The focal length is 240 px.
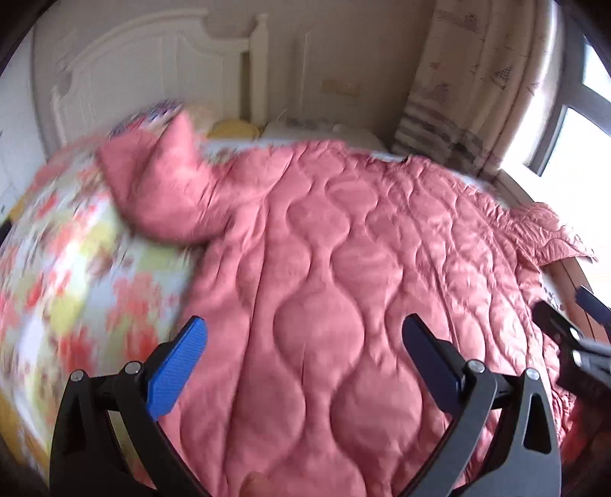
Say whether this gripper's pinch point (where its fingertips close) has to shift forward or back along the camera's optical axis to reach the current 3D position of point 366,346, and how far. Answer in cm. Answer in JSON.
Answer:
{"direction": "forward", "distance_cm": 3.2}

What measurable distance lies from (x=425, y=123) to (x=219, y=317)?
0.952 m

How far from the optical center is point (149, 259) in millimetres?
251

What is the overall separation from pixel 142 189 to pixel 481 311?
1.403ft

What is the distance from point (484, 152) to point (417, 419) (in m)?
0.661

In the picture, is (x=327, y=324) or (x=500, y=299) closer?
(x=327, y=324)

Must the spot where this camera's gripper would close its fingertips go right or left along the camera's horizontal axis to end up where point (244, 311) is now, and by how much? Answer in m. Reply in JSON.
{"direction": "left", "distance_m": 0.048}

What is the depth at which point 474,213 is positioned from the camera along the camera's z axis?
0.323 m

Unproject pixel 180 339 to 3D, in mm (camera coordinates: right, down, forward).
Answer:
(-52, 36, 83)

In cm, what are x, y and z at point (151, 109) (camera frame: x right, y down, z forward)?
(-69.7, -65.4, 76.0)

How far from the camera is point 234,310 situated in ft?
0.607

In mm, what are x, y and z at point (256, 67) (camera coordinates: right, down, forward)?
(-222, -860, 834)

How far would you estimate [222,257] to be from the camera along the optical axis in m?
0.214

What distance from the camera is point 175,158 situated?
26.2 centimetres

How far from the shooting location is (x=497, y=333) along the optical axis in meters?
0.173

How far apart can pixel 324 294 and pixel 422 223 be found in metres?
0.178

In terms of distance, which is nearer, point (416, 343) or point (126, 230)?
point (416, 343)

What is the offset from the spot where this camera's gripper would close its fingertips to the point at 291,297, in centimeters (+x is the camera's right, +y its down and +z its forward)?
(-1.1, 0.1, 5.8)

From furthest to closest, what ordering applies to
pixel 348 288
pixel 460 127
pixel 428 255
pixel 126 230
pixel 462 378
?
pixel 460 127 > pixel 126 230 > pixel 428 255 > pixel 348 288 > pixel 462 378

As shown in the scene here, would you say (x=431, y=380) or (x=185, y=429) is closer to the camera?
(x=431, y=380)

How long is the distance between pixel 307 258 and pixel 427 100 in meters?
0.893

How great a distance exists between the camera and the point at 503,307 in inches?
7.70

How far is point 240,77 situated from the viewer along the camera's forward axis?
86.9 centimetres

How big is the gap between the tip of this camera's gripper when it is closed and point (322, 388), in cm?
5.8

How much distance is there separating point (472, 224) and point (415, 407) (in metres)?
0.298

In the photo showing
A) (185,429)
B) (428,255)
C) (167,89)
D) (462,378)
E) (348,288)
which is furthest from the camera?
(167,89)

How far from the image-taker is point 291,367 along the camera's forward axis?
0.492 feet
